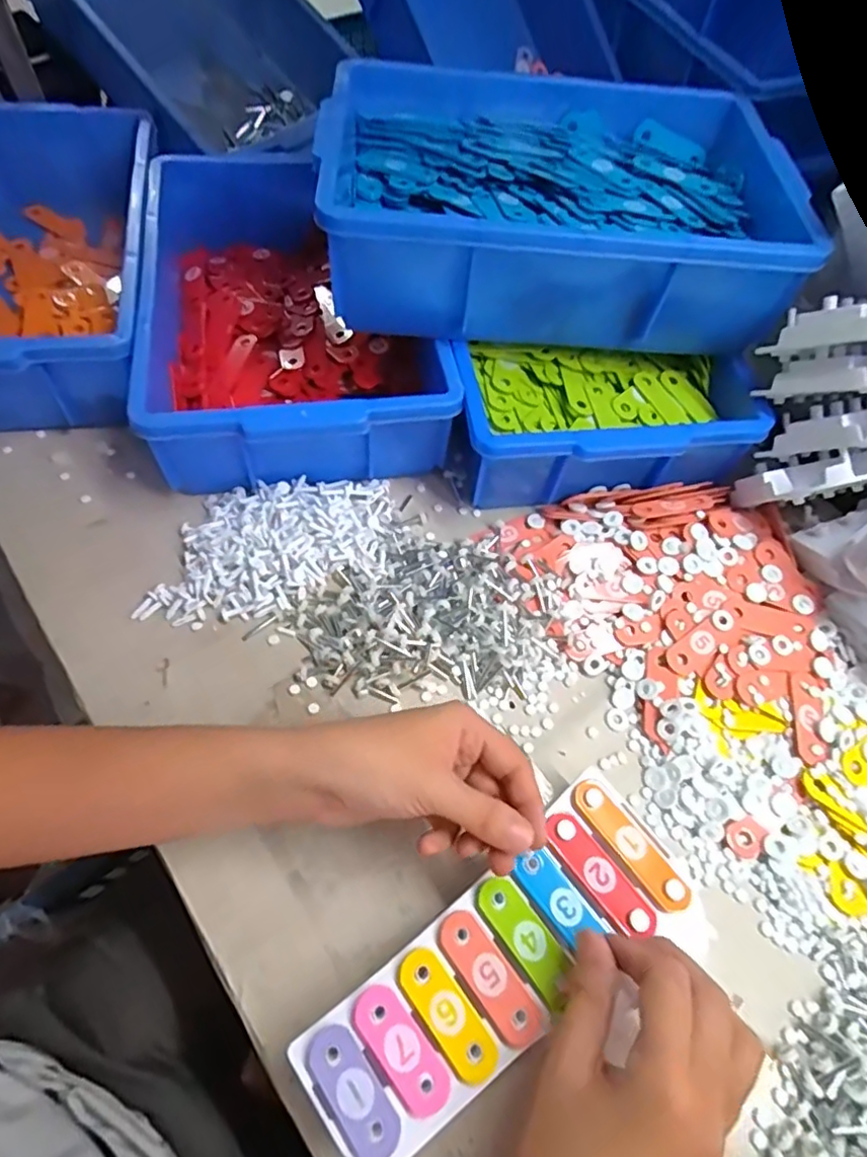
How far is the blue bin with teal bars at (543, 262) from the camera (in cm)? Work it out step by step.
Edges: (316, 194), (831, 243)
Physical size ≈ 43.7 cm
Size in the image = √((831 - 316)² + (243 - 194)²) = 517 px
Focal length ≈ 590 px
Depth = focal length × physical size / size in the image = 590 × 43.7 / 517 = 49.9 cm
